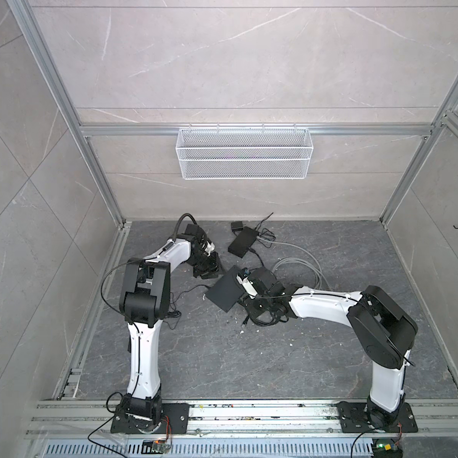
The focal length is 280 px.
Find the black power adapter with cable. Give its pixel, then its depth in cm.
(236, 226), 120.0 cm
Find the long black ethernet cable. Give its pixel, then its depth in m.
(250, 248), 1.123 m
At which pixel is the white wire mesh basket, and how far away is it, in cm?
(199, 158), 95.9 cm
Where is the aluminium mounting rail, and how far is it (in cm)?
(49, 418), 75.7 cm
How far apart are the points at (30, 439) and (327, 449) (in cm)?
76.6
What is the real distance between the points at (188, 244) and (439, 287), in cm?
87.3
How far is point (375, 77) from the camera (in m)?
0.837
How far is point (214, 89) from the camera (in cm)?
85.2
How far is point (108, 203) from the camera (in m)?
1.163
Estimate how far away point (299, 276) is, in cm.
104.9
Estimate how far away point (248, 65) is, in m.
0.804
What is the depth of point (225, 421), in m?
0.756
